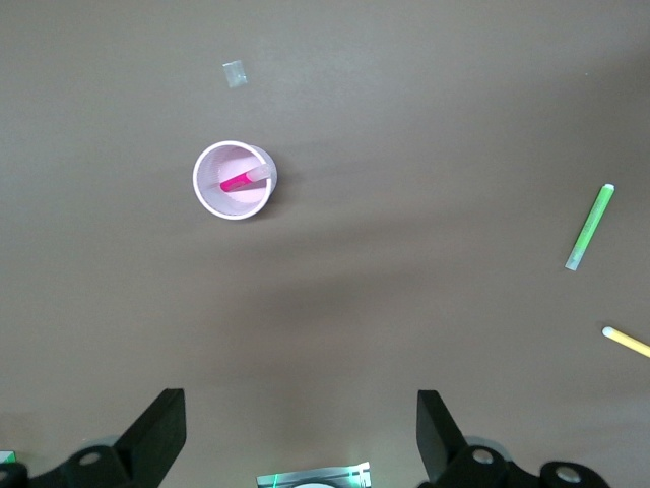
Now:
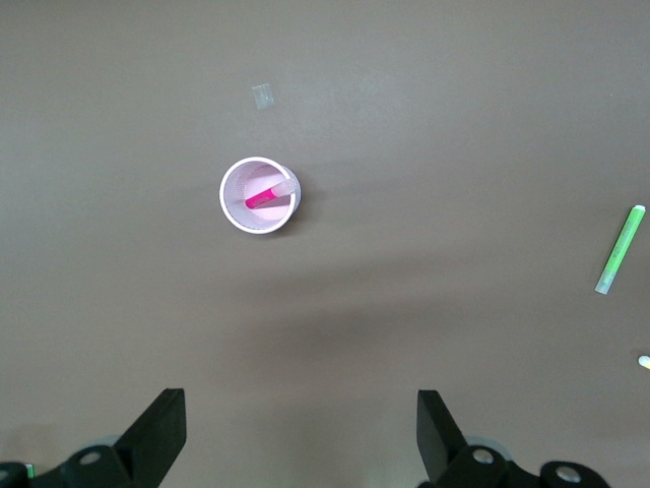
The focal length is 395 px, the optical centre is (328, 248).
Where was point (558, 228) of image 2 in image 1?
[531, 207]
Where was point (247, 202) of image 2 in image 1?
[222, 186]
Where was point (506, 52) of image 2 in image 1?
[484, 28]
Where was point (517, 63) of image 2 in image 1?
[495, 40]
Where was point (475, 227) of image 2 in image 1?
[452, 207]
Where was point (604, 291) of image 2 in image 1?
[574, 267]
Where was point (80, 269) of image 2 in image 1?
[51, 257]
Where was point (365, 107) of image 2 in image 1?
[341, 85]
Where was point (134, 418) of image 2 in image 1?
[117, 402]
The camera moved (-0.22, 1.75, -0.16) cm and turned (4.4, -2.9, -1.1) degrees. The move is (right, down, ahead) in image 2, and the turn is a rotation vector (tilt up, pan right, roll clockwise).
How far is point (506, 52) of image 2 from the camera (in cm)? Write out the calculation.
Same point in image 1: (484, 28)
Lens distortion: small
Without the rotation = (484, 28) rotated by (-4.4, 2.9, 1.1) degrees = (505, 65)
Disparity in y = 65 − 52 = 13 px
Pixels from centre = 65 − 248 = -183 px
Depth = (focal length × move down − pixels from centre × move ahead) ÷ disparity = (395 × 1.75 − (-183) × (-0.16)) ÷ 13 = (691.25 − 29.28) ÷ 13 = 661.97 ÷ 13 = 50.9 cm
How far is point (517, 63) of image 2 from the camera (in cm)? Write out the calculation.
Same point in image 1: (495, 40)
Lens distortion: small
Without the rotation = (495, 40) rotated by (-4.4, 2.9, 1.1) degrees = (516, 76)
Disparity in y = 76 − 63 = 13 px
Pixels from centre = 76 − 248 = -172 px
Depth = (focal length × move down − pixels from centre × move ahead) ÷ disparity = (395 × 1.75 − (-172) × (-0.16)) ÷ 13 = (691.25 − 27.52) ÷ 13 = 663.73 ÷ 13 = 51.1 cm
